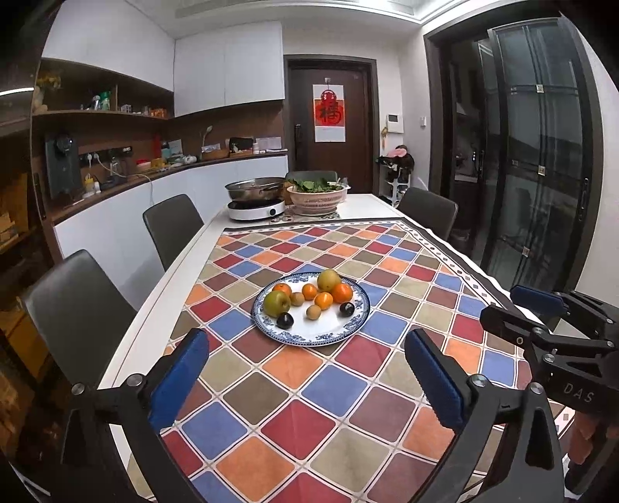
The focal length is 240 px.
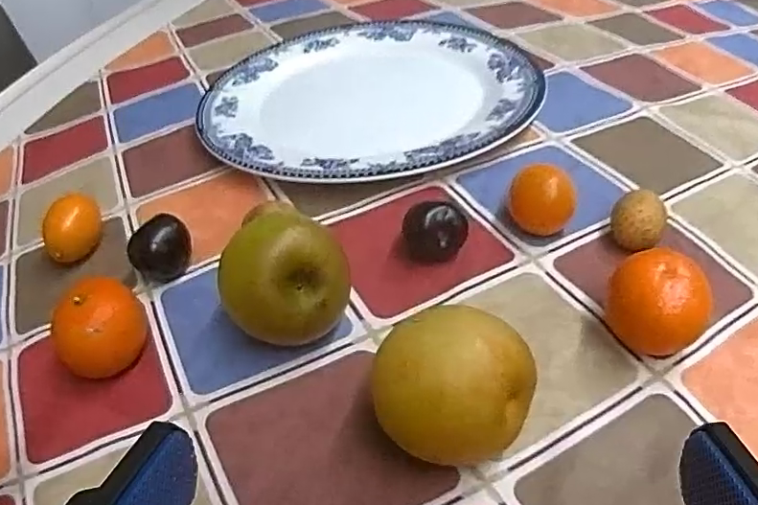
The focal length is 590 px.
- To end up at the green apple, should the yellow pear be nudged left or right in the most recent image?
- left
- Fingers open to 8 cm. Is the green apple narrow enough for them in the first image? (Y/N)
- Y
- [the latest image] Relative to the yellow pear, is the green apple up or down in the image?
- up
